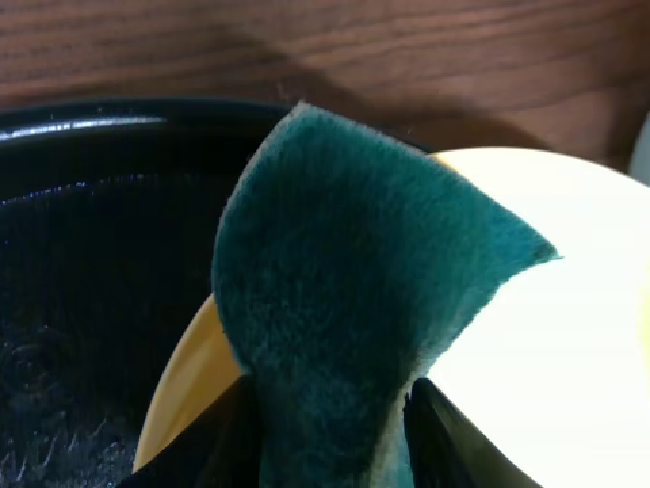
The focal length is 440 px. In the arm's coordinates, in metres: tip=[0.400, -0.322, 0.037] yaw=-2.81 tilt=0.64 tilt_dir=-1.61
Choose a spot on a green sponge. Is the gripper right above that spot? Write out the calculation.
Green sponge: pixel (369, 250)
Where the gripper would land: (330, 400)
Offset right in the image ≈ 0.003 m
Offset up in the image ≈ 0.031 m
Image right, in the arm's axes = (cos(yaw), sin(yaw)) = (cos(-2.81), sin(-2.81)) = (-0.946, -0.326)
Image up, in the arm's axes = (-sin(yaw), cos(yaw)) = (0.326, -0.946)
Move = offset right · image right + offset up · image up = 0.003 · (-0.946, -0.326) + 0.031 · (0.326, -0.946) = (0.007, -0.030) m
Goal = tip + move = (0.400, -0.322) + (0.007, -0.030) = (0.407, -0.352) m
Distance to move = √(0.007² + (-0.030)²) = 0.031 m
Lined up (within 0.02 m)? 0.031 ≥ 0.02, so no
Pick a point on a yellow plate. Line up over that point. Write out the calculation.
Yellow plate: pixel (600, 370)
Where the gripper would land: (330, 400)
Offset right in the image ≈ 0.102 m
Offset up in the image ≈ -0.001 m
Image right, in the arm's axes = (cos(yaw), sin(yaw)) = (cos(-2.81), sin(-2.81)) = (-0.946, -0.326)
Image up, in the arm's axes = (-sin(yaw), cos(yaw)) = (0.326, -0.946)
Move = offset right · image right + offset up · image up = 0.102 · (-0.946, -0.326) + (-0.001) · (0.326, -0.946) = (-0.097, -0.032) m
Goal = tip + move = (0.400, -0.322) + (-0.097, -0.032) = (0.303, -0.354) m
Distance to move = √((-0.097)² + (-0.032)²) = 0.102 m
Already lined up (within 0.02 m)? 0.102 ≥ 0.02, so no
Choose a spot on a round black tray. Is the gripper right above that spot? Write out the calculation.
Round black tray: pixel (62, 198)
Where the gripper would land: (330, 400)
Offset right in the image ≈ -0.067 m
Offset up in the image ≈ 0.048 m
Image right, in the arm's axes = (cos(yaw), sin(yaw)) = (cos(-2.81), sin(-2.81)) = (-0.946, -0.326)
Image up, in the arm's axes = (-sin(yaw), cos(yaw)) = (0.326, -0.946)
Move = offset right · image right + offset up · image up = -0.067 · (-0.946, -0.326) + 0.048 · (0.326, -0.946) = (0.079, -0.024) m
Goal = tip + move = (0.400, -0.322) + (0.079, -0.024) = (0.479, -0.346) m
Distance to move = √(0.079² + (-0.024)²) = 0.083 m
Lined up (within 0.02 m)? 0.083 ≥ 0.02, so no
